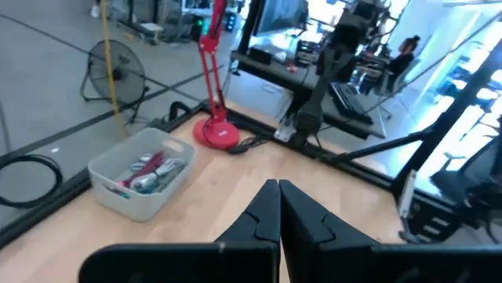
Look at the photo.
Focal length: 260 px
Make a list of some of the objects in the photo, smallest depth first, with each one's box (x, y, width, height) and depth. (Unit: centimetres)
gray plastic bin: [88, 128, 107, 94]; 50.1 cm
red desk lamp: [193, 0, 46, 151]; 78.8 cm
black office chair: [431, 135, 71, 109]; 82.2 cm
bundled cable: [227, 134, 41, 21]; 86.3 cm
black coiled cable: [0, 154, 63, 54]; 132.2 cm
black floor fan: [80, 40, 69, 83]; 219.4 cm

